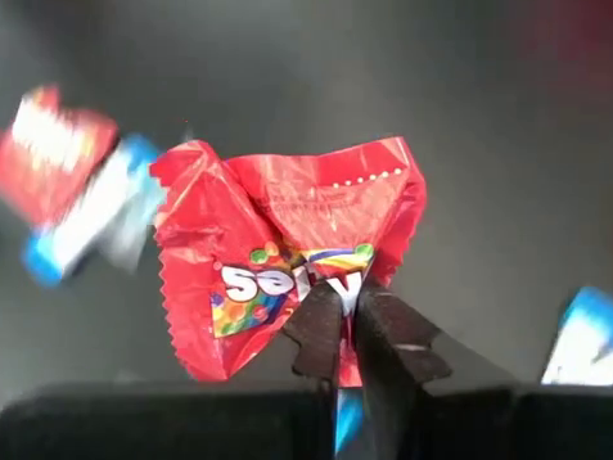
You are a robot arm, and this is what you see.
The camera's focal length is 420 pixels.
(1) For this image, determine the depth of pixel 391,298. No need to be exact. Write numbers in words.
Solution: ninety-one millimetres
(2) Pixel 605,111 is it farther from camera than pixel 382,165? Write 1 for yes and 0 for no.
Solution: 1
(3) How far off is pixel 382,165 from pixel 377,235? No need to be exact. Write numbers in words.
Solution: seventeen millimetres
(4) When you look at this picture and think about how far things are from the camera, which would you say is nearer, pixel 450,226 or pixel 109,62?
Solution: pixel 450,226
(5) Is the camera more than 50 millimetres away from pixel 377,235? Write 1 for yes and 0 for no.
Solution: 1
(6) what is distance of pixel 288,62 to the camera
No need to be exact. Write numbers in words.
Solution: two hundred eighty-three millimetres
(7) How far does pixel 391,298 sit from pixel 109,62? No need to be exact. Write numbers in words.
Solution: three hundred millimetres
